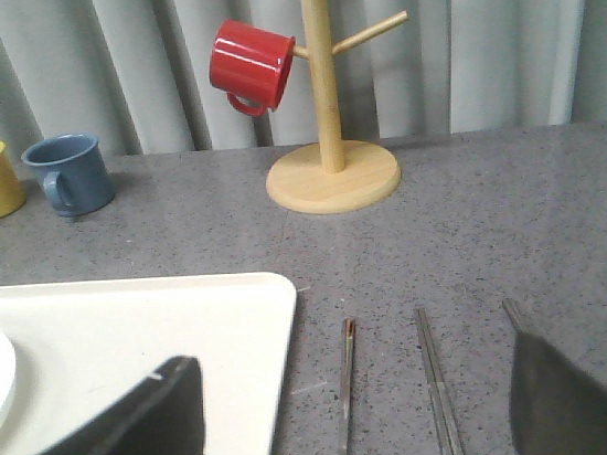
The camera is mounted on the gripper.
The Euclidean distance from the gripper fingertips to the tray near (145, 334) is 351 mm.
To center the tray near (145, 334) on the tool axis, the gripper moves 164 mm to the left and 145 mm down.
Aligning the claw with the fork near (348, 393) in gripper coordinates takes 6 mm to the left and 150 mm down.
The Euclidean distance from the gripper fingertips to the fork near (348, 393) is 255 mm.
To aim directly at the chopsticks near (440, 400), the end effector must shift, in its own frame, down.
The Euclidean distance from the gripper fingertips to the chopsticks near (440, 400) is 252 mm.
